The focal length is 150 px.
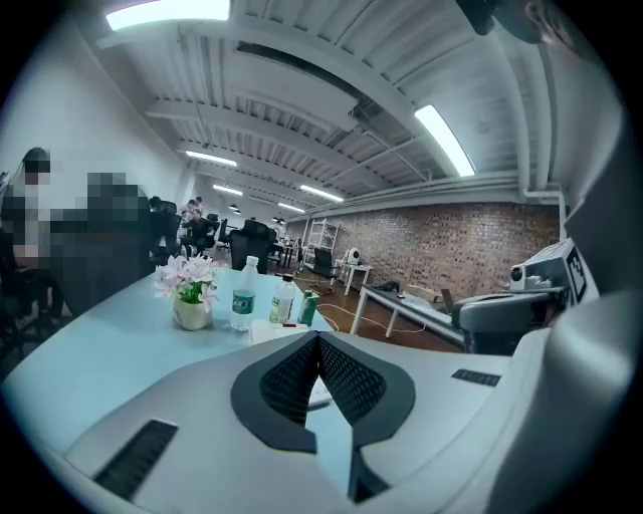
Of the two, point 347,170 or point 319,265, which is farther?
point 319,265

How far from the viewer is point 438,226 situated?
233.5 centimetres

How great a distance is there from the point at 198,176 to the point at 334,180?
424.9cm

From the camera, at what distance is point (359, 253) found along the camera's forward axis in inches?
157.97

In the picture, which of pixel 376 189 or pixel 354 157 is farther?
pixel 376 189

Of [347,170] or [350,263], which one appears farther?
[350,263]

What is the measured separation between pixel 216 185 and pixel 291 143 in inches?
131.81

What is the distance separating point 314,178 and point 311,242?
2.112 meters

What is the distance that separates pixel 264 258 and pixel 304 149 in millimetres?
2115

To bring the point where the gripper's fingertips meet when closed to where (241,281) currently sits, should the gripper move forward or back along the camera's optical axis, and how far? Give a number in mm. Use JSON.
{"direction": "forward", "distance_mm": 286}

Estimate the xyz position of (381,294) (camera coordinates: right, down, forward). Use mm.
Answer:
(564, 367, 1330)

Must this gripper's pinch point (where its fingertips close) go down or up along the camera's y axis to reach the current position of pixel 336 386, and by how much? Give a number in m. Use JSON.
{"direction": "down", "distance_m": 0.029}

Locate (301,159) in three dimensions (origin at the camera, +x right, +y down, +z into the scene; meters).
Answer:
(-0.428, -2.218, 3.135)

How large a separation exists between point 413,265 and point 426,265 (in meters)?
0.264

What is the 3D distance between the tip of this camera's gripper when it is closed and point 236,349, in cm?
36.5

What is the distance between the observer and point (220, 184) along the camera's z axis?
162.04 inches

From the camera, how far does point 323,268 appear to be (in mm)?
3361

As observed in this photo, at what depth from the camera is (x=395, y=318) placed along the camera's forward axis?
72.06 inches

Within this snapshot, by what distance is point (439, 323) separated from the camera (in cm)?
84.5

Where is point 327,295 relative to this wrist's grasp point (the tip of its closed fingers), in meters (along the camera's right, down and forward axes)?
(0.130, 0.810, 3.053)

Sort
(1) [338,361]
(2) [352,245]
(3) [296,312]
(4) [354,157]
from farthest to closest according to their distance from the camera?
(2) [352,245], (4) [354,157], (3) [296,312], (1) [338,361]

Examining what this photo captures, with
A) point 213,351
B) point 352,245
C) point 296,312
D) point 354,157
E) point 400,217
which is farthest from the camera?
point 352,245

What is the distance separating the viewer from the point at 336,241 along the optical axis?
5060mm

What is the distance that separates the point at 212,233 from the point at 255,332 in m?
3.422

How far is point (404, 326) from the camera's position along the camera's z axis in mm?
2154

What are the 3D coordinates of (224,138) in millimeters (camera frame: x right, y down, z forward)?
(-2046, -2509, 2428)

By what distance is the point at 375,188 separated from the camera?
323.4 cm
